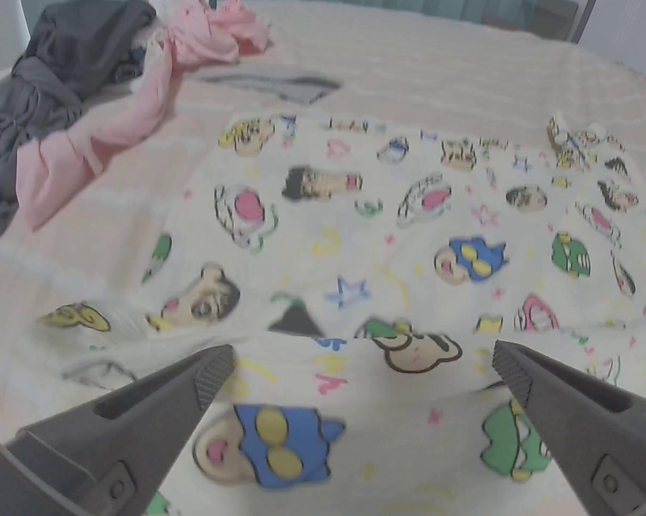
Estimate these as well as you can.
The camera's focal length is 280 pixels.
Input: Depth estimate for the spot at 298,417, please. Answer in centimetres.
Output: Approximately 10.6 cm.
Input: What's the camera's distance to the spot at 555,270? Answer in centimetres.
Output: Depth: 17.2 cm.
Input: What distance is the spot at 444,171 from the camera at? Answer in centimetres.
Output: Roughly 22.4 cm.
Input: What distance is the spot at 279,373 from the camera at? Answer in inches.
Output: Around 4.4 in.
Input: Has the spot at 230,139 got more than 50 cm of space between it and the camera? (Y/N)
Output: N
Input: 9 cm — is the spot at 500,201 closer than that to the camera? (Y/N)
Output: N
